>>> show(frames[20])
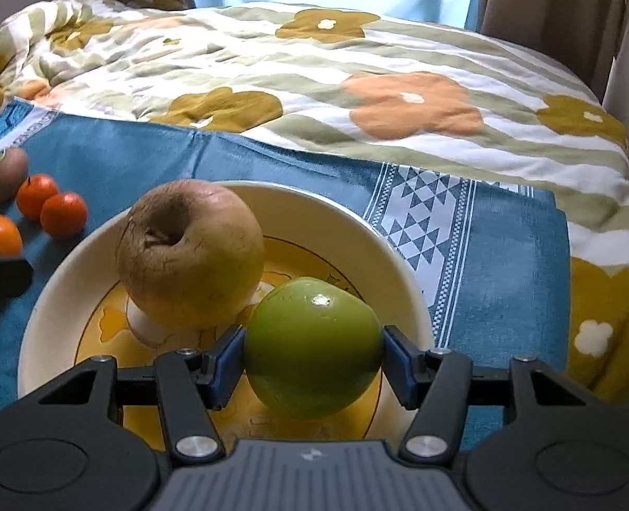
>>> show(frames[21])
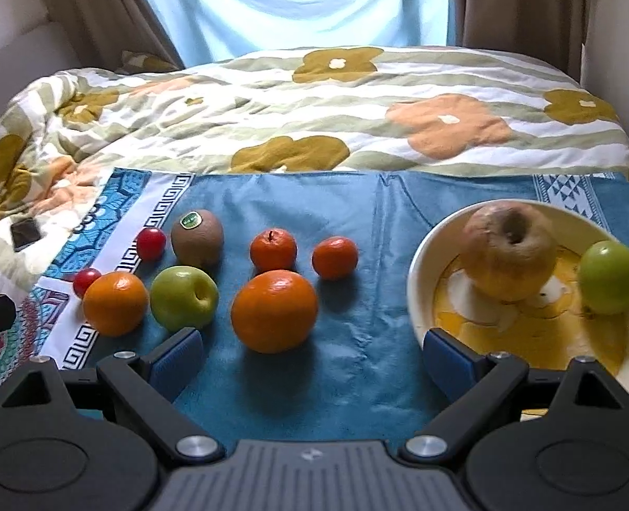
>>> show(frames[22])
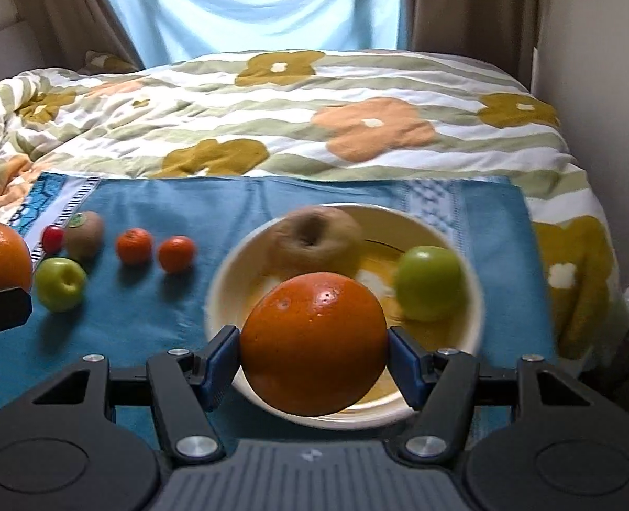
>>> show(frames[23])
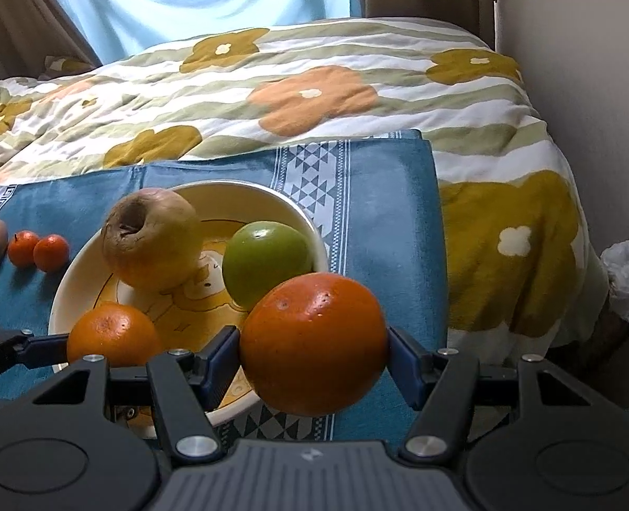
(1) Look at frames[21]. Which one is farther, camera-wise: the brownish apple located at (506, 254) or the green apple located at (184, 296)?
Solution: The green apple.
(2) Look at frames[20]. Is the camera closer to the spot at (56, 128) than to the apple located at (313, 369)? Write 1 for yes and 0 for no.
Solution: 0
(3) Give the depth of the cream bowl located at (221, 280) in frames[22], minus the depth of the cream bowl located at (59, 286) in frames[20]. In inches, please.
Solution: 4.5 in.
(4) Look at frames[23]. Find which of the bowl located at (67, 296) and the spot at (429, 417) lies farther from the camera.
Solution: The bowl located at (67, 296).
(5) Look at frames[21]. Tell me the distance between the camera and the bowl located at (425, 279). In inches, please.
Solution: 10.9 in.
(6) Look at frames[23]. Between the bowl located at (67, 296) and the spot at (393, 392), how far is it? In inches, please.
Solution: 9.3 in.
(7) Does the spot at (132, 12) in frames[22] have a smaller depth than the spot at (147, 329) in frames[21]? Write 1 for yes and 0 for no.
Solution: 0
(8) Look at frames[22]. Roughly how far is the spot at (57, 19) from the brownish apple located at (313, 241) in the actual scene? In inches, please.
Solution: 75.1 in.
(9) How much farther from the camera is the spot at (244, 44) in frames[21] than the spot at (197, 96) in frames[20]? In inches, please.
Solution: 29.1 in.
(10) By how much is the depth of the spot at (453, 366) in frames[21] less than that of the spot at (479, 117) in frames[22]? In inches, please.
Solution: 30.1 in.
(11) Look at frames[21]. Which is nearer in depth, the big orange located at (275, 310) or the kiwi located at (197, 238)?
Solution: The big orange.
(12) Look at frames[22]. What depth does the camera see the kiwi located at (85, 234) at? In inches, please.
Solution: 14.1 in.
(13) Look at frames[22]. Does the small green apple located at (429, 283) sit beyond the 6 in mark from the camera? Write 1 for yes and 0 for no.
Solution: 1
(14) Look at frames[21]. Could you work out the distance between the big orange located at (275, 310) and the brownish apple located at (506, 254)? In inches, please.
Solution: 6.2 in.
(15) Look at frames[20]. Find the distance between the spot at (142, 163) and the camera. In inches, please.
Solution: 11.9 in.
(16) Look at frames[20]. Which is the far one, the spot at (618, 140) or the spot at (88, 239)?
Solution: The spot at (618, 140).
